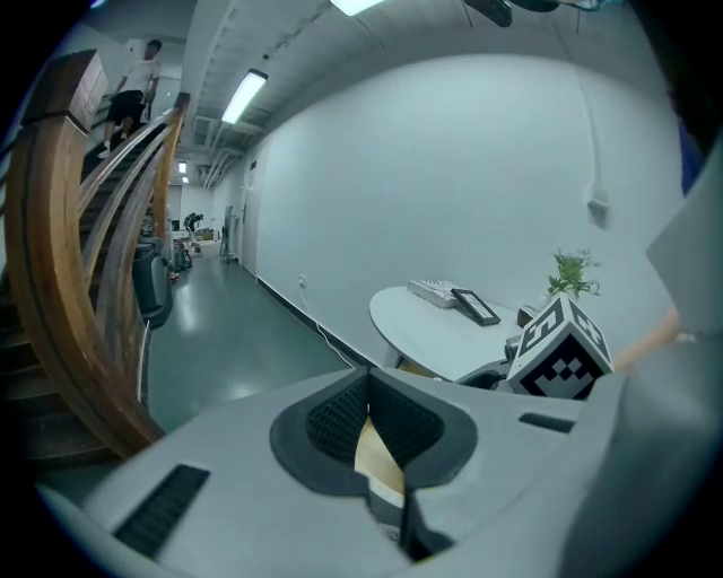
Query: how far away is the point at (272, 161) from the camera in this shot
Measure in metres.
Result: 1.666 metres.
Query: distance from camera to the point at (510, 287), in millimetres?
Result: 592 millimetres.
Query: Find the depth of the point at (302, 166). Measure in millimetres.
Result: 1315 millimetres.
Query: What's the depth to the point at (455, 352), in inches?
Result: 11.5 inches.
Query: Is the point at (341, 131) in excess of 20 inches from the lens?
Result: Yep.
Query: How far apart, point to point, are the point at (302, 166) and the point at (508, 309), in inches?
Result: 72.1 inches.
